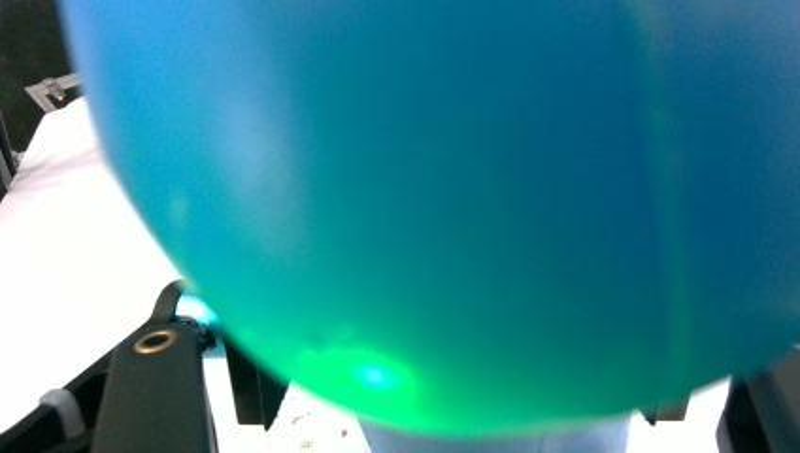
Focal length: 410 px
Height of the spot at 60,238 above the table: 0.0 in
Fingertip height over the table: 2.8 in
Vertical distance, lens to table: 6.1 in
